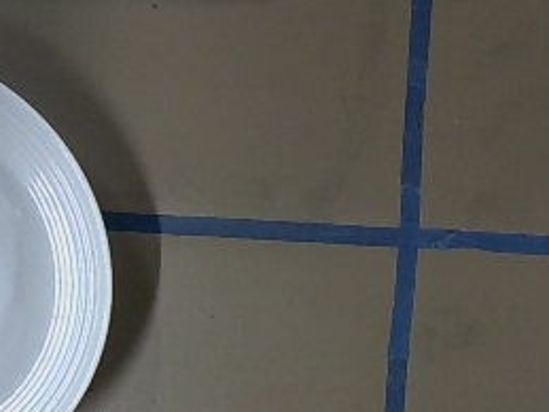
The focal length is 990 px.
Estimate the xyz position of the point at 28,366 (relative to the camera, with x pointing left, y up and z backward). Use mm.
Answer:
(120, -79, -489)

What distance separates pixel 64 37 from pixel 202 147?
86 mm

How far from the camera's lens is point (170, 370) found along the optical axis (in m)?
0.510

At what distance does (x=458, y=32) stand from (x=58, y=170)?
0.673 ft

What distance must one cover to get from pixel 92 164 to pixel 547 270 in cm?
23.7

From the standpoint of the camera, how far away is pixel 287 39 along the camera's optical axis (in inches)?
19.49

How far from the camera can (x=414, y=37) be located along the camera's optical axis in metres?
0.491

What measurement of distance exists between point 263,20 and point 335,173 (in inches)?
3.27

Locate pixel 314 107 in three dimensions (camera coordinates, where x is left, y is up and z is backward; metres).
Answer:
(-0.020, 0.049, -0.496)

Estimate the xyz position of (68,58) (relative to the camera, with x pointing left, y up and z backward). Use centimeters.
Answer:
(10.2, 7.3, -50.3)

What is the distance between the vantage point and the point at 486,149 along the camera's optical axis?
492 mm

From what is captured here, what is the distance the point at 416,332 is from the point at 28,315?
0.195m

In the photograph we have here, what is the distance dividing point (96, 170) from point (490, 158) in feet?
0.651

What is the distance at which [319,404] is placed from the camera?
0.506 m

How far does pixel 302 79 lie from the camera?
0.496 metres

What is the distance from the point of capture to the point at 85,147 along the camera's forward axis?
50.5 cm

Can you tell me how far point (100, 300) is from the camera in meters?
0.475

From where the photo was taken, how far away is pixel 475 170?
0.493m
